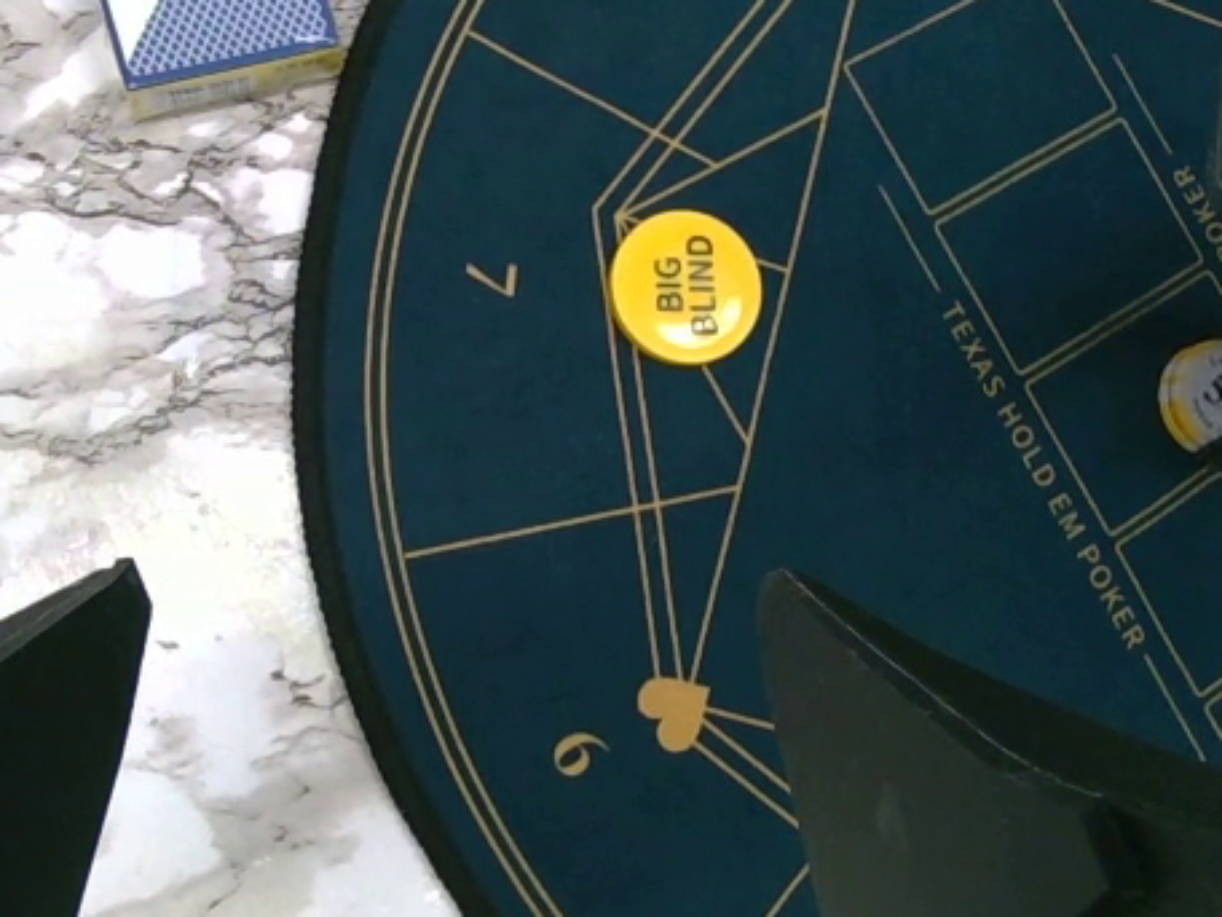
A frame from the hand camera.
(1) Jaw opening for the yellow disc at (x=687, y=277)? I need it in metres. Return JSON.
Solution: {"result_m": 0.050}
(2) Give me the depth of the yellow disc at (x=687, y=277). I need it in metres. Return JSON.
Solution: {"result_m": 0.336}
